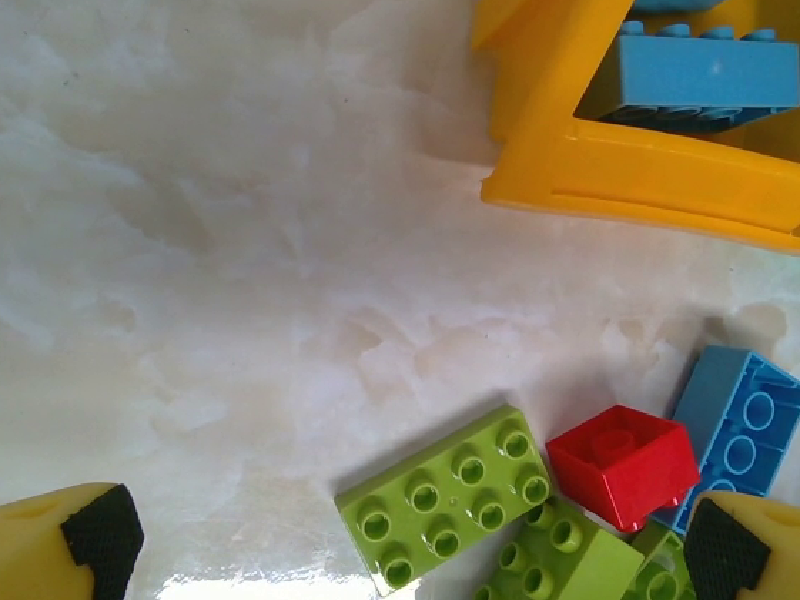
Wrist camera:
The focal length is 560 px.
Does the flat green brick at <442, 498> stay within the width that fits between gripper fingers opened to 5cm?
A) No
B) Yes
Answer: B
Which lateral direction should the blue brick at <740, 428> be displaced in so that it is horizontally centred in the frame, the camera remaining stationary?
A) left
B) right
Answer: A
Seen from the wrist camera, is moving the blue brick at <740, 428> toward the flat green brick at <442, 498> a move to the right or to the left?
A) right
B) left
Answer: B
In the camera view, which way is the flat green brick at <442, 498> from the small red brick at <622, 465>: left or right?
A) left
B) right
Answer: A
